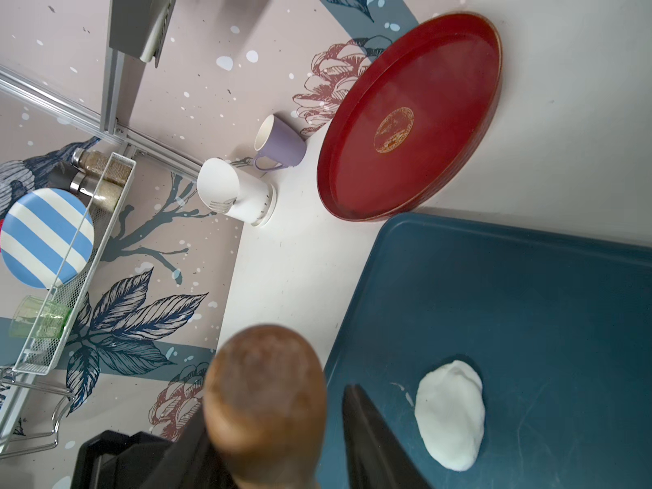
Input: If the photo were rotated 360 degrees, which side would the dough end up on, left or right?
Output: right
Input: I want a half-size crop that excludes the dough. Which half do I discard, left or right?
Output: right
